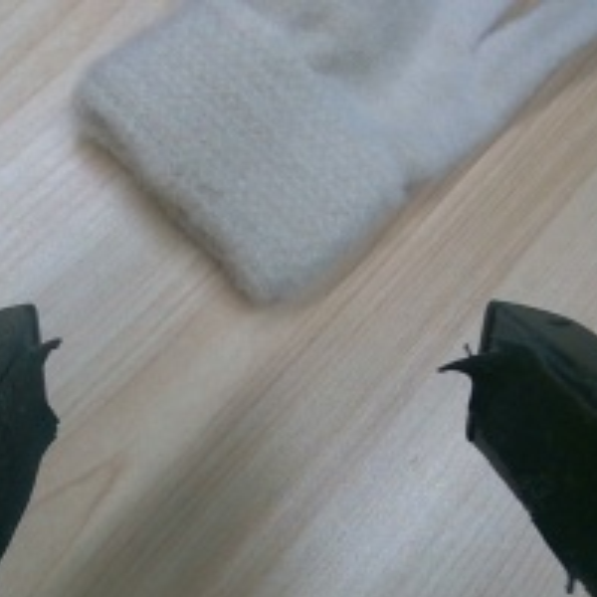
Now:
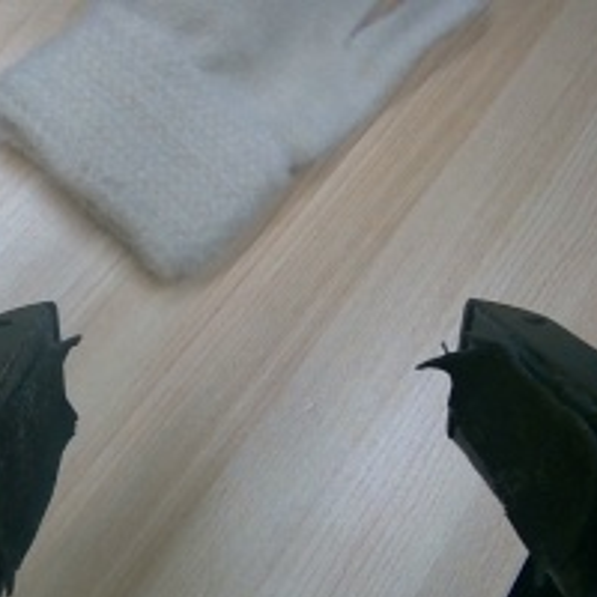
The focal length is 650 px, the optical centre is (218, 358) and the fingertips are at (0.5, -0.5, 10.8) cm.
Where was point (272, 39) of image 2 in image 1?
[393, 40]
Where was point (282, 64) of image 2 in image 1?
[402, 68]
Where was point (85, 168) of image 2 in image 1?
[179, 173]
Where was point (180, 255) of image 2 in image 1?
[278, 276]
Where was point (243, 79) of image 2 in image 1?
[359, 83]
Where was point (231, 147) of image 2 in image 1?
[342, 158]
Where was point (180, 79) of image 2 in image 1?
[290, 79]
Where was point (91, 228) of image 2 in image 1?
[179, 239]
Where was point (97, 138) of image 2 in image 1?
[194, 140]
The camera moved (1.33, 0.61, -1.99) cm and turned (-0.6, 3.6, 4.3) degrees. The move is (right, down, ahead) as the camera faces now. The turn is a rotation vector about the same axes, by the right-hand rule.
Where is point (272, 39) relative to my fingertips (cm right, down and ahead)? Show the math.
Match in image 1: (393, 40)
Lens distortion: small
Corrected for the turn = (393, 40) rotated by (0.6, -3.6, -4.3) degrees = (326, 25)
Disparity in x = 326 − 272 = 54 px
Pixels from centre = 326 − 218 = 108 px
Depth = (focal length × move right − pixels from centre × move ahead) / disparity = (650 × 1.33 − 108 × (-1.99)) / 54 = (864.5 − (-214.92)) / 54 = 1079.42 / 54 = 20.0 cm
Right of the camera = (x − centre x) × depth / focal length = (272 − 218) × 20.0 / 650 = 1.7 cm
Down from the camera = (y − centre y) × depth / focal length = (39 − 358) × 20.0 / 650 = -9.8 cm
From the fingertips = (right, down, depth) − fingertips = (1.7, -9.8, 20.0) − (0.5, -0.5, 10.8) = (1.2, -9.3, 9.2) cm
Between the fingers? no
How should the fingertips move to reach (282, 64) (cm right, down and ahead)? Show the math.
Match in image 1: (402, 68)
Lens distortion: small
Corrected for the turn = (402, 68) rotated by (0.6, -3.6, -4.3) degrees = (337, 53)
Disparity in x = 337 − 282 = 55 px
Pixels from centre = 337 − 218 = 119 px
Depth = (focal length × move right − pixels from centre × move ahead) / disparity = (650 × 1.33 − 119 × (-1.99)) / 55 = (864.5 − (-236.81)) / 55 = 1101.31 / 55 = 20.0 cm
Right of the camera = (x − centre x) × depth / focal length = (282 − 218) × 20.0 / 650 = 2.0 cm
Down from the camera = (y − centre y) × depth / focal length = (64 − 358) × 20.0 / 650 = -9.0 cm
From the fingertips = (right, down, depth) − fingertips = (2.0, -9.0, 20.0) − (0.5, -0.5, 10.8) = (1.5, -8.5, 9.2) cm
Between the fingers? no
